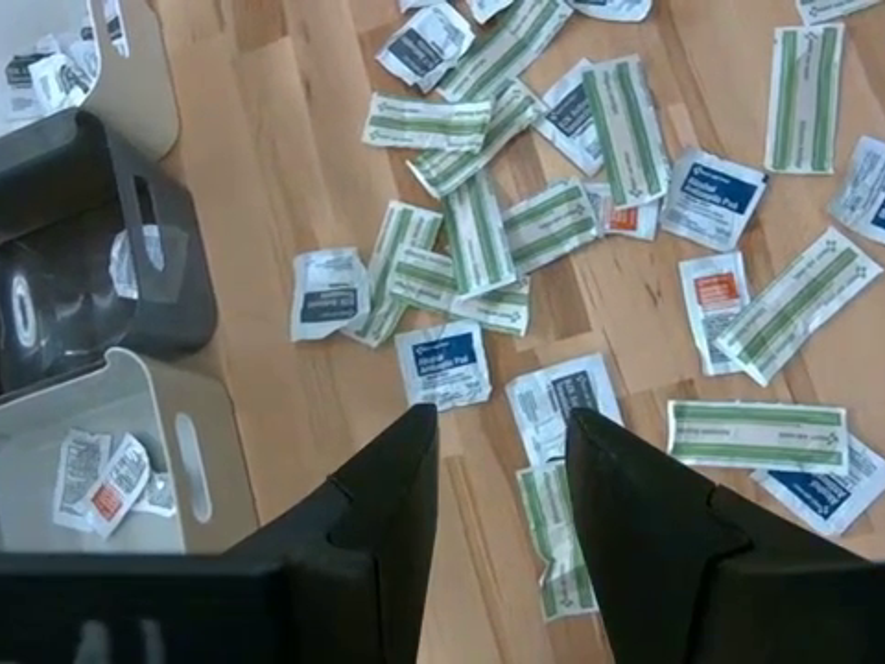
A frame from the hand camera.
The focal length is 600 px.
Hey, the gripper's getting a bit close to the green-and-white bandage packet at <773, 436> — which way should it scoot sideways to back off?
left
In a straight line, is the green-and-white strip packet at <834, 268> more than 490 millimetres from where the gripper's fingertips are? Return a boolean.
false
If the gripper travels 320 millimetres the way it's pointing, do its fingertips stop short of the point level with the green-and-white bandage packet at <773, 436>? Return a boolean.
false
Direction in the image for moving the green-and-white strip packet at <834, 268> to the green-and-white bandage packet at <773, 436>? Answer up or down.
down
